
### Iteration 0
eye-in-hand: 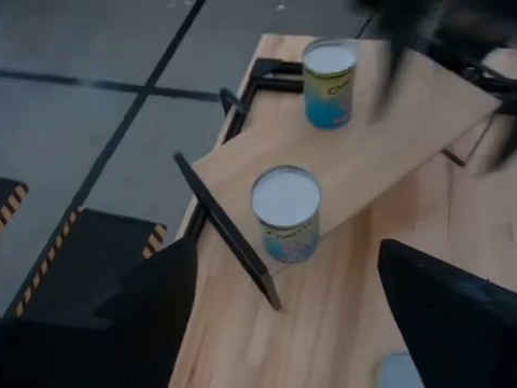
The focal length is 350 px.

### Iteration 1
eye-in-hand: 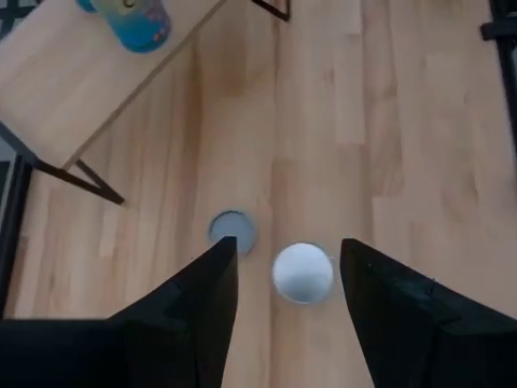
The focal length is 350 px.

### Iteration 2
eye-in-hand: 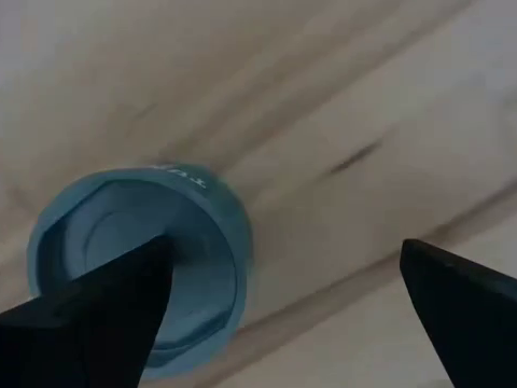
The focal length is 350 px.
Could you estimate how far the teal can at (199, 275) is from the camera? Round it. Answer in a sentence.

From where the picture was taken, the teal can at (199, 275) is about 11 centimeters away.

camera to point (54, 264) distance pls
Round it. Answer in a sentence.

From where the picture was taken, point (54, 264) is about 11 centimeters away.

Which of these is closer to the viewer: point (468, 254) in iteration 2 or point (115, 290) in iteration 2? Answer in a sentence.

Measured from the camera, the closer of point (468, 254) in iteration 2 and point (115, 290) in iteration 2 is point (115, 290) in iteration 2.

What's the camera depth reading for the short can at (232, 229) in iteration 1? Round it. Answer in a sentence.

The short can at (232, 229) in iteration 1 is at a depth of 47 centimeters.

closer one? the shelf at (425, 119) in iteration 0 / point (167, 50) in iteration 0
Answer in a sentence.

Between the shelf at (425, 119) in iteration 0 and point (167, 50) in iteration 0, the one more in the foreground is the shelf at (425, 119) in iteration 0.

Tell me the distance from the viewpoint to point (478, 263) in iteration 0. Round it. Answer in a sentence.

The distance from the camera to point (478, 263) in iteration 0 is 50 centimeters.

